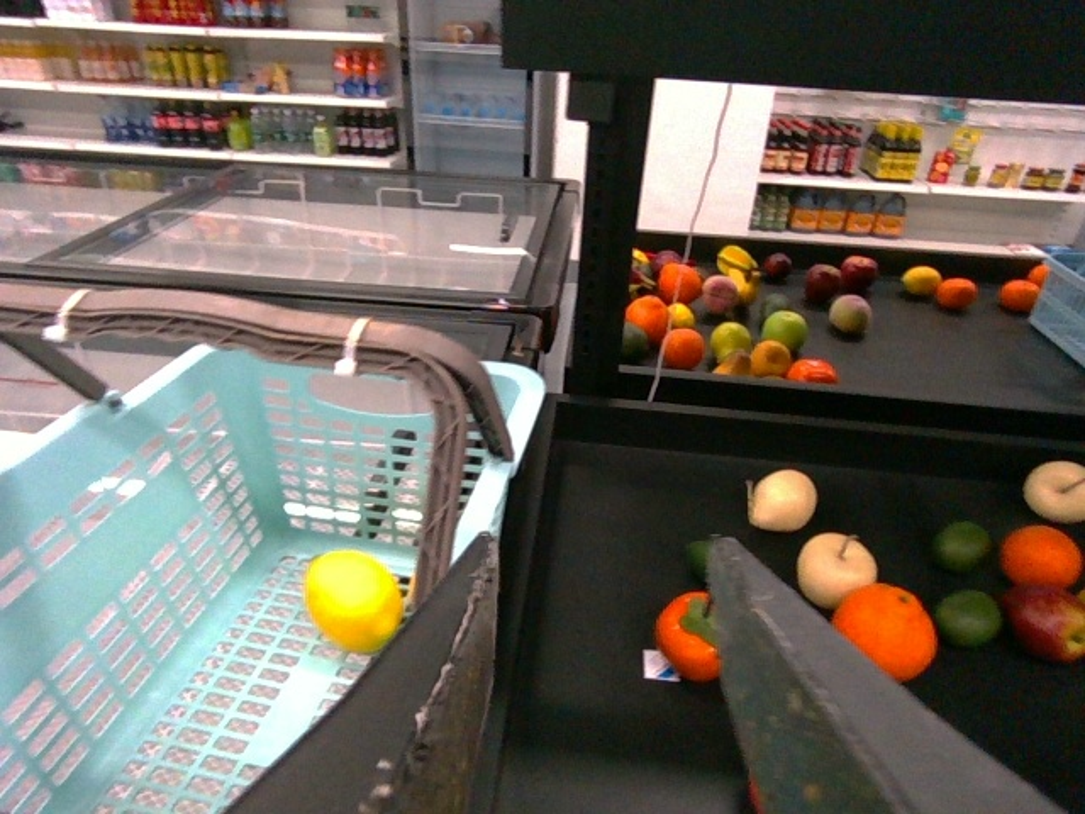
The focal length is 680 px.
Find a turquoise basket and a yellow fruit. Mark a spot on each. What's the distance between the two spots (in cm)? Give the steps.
Turquoise basket: at (166, 518), depth ≈ 47.2 cm
Yellow fruit: at (351, 592), depth ≈ 47.4 cm
Offset across the image ≈ 14.0 cm
Depth offset = 47.4 − 47.2 = 0.2 cm
Straight-line distance = √(offset across the image² + depth offset²) = √(14.0² + 0.2²) = 14.0 cm
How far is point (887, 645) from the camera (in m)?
0.65
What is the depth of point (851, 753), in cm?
6.4
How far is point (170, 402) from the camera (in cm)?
47.3
